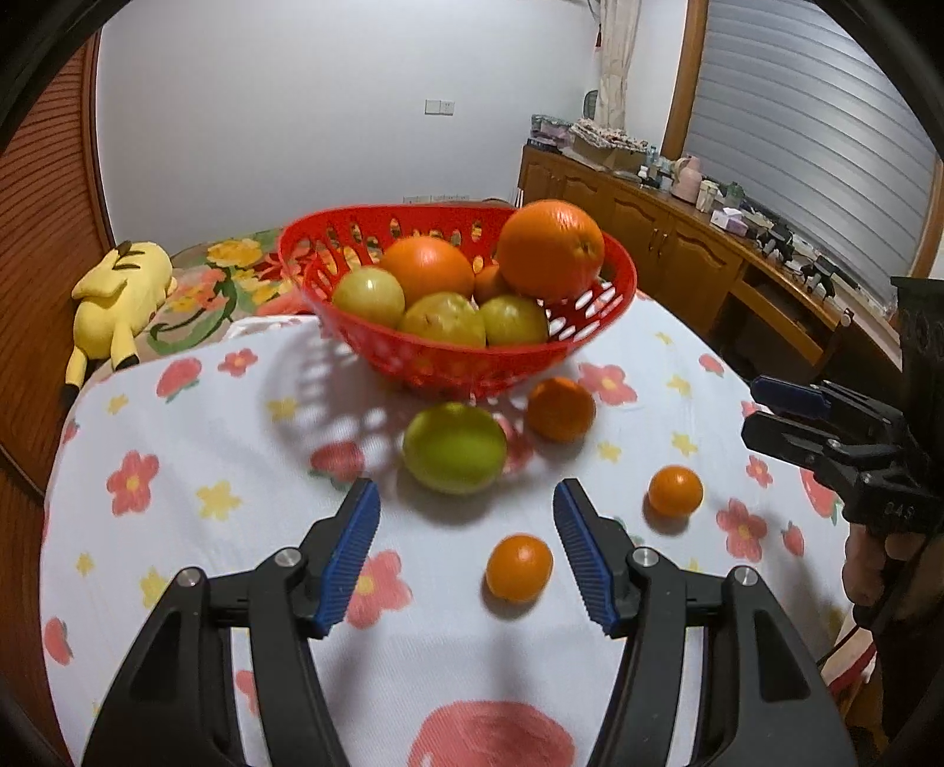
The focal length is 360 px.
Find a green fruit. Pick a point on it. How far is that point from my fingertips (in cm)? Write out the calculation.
Where the fingertips would meet: at (468, 486), depth: about 13.1 cm
Green fruit: at (454, 447), depth: about 17.5 cm
Ahead = object depth - fingertip depth = 17.5 - 13.1 = 4.4 cm
Right of the fingertips: about -0.7 cm
Down from the fingertips: about -0.8 cm
Straight-line distance = sqrt(ahead^2 + right^2 + down^2) = sqrt(4.4^2 + (-0.7)^2 + (-0.8)^2) = 4.5 cm
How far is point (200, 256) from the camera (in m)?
0.879
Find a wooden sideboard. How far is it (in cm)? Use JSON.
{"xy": [678, 248], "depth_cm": 122.7}
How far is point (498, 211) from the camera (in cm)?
31.7
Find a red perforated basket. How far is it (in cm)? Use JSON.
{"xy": [366, 230], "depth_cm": 28.8}
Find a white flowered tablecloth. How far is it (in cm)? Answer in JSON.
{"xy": [177, 472], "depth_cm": 17.7}
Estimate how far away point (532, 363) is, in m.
0.181
